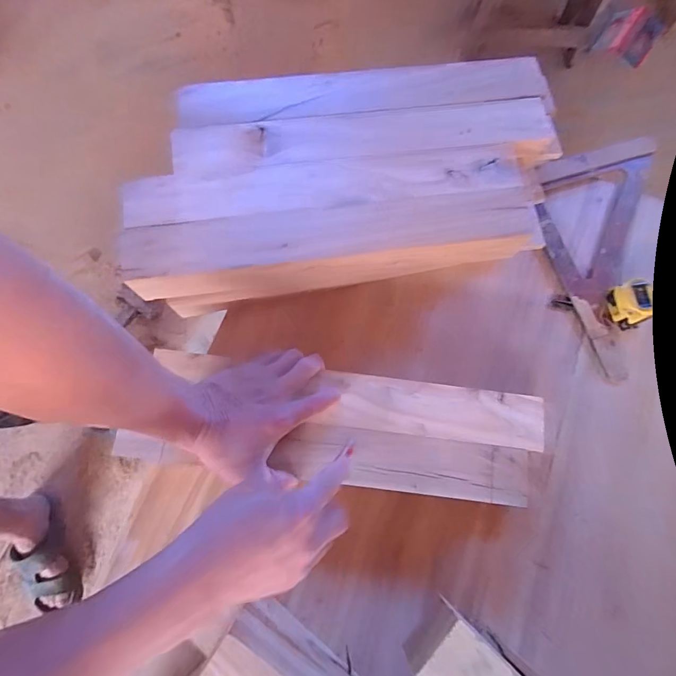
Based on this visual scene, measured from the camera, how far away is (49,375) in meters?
0.244

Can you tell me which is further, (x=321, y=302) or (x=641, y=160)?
(x=641, y=160)

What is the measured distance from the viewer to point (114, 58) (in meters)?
1.464

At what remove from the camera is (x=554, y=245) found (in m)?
0.571

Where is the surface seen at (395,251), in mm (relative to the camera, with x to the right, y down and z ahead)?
(62, -94, 453)

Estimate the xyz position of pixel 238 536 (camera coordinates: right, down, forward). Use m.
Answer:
(-0.071, 0.143, 0.300)

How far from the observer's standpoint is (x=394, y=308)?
21.46 inches

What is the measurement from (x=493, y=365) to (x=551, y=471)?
5.53 inches

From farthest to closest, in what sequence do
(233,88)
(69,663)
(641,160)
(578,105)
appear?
(578,105) > (641,160) > (233,88) > (69,663)

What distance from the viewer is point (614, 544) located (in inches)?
18.91

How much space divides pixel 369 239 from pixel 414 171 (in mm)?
97

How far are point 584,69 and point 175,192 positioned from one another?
1.555 meters

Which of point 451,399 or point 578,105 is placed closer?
point 451,399

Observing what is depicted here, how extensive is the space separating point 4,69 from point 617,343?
1.959m

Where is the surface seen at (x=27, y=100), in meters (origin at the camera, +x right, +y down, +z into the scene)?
(-1.018, -0.780, 1.372)

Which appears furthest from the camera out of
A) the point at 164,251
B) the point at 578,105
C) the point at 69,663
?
the point at 578,105

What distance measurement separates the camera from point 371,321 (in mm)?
541

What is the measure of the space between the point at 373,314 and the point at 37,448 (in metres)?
0.998

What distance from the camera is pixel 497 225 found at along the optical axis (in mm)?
456

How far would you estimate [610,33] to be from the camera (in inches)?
50.83

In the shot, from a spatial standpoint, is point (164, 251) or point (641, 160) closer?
point (164, 251)

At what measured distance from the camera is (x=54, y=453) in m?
1.045

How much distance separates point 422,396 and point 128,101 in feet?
4.892
